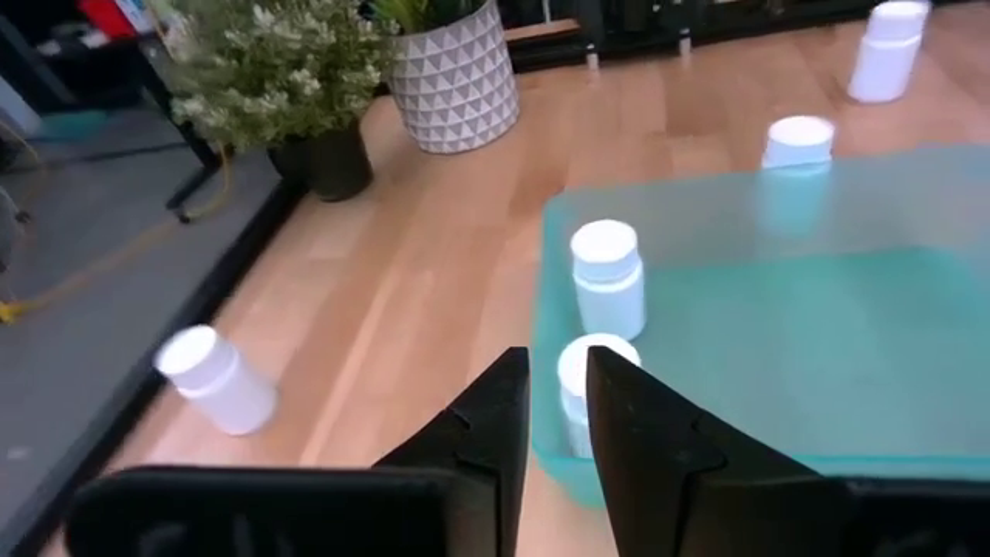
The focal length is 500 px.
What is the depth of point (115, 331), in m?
2.129
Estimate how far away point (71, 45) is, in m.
2.225
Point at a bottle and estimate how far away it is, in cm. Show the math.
Pixel: (604, 240)
Opposite edges: (575, 282), (642, 278)
Span in the image = sqrt((642 - 575)^2 + (282 - 278)^2) = 67 px
Actual span: about 3.9 cm
Depth = focal length * actual span / span in the image = 500 * 3.9 / 67 = 29.1 cm
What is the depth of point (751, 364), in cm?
28.2
